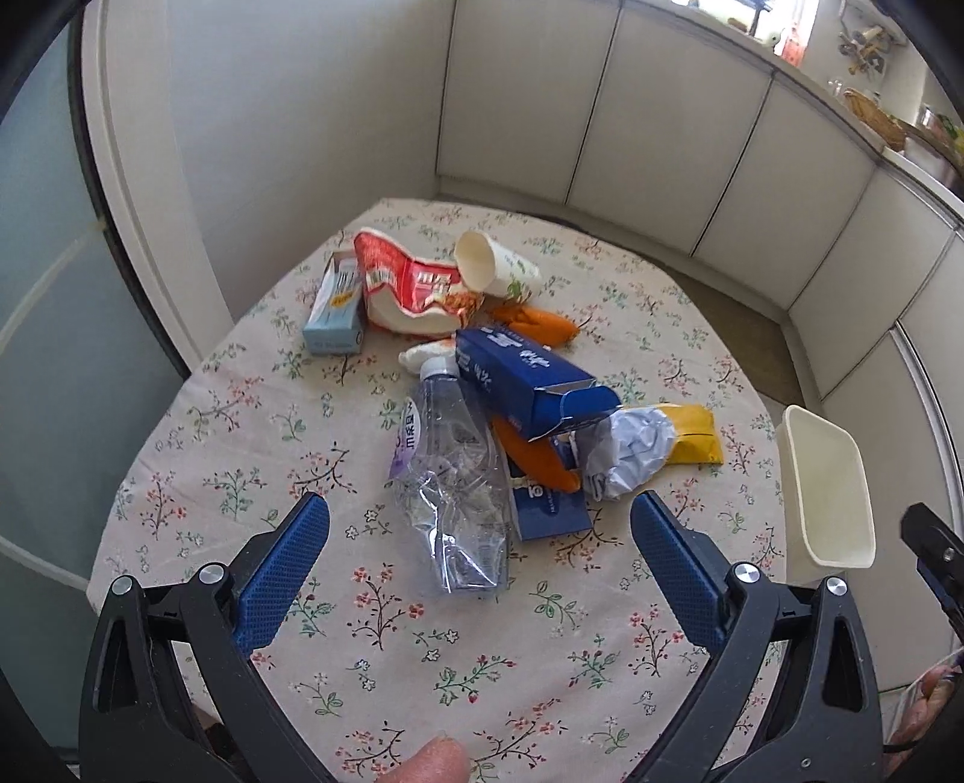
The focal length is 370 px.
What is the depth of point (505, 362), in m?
0.242
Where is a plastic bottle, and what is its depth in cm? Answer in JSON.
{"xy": [450, 474], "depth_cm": 23.8}
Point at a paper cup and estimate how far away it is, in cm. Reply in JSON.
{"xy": [490, 267], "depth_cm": 32.3}
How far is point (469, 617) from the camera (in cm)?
21.5
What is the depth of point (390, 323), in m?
0.309
